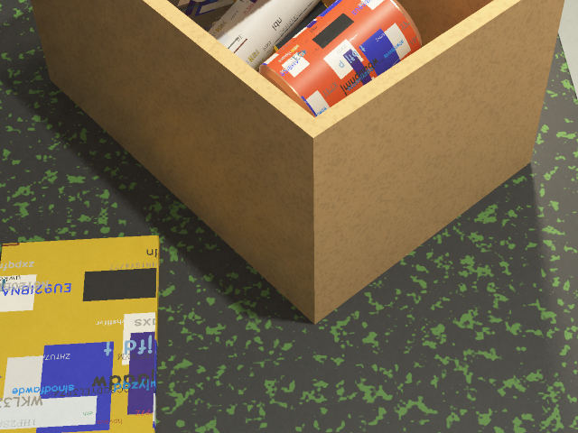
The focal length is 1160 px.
Operator: The surface at column 44, row 406 to the can near column 341, row 52, how far?
Robot: Around 34.8 centimeters.
Operator: I want the depth gap: how far behind the surface at column 482, row 64 is the surface at column 78, row 87?
Robot: Around 20.4 centimeters.
Operator: how far away is the can near column 341, row 52 from the camera in this shot
Robot: Around 85.7 centimeters.
Operator: How far apart are the surface at column 79, row 392 and the surface at column 482, row 64 in real space, point to point?
Robot: Around 39.4 centimeters.
Operator: What's the as-the-crow-flies distance from the surface at column 517, row 414 to the surface at column 78, row 87?
Robot: Around 49.3 centimeters.
Operator: Depth to the surface at column 44, row 406, please.
Robot: Around 87.8 centimeters.
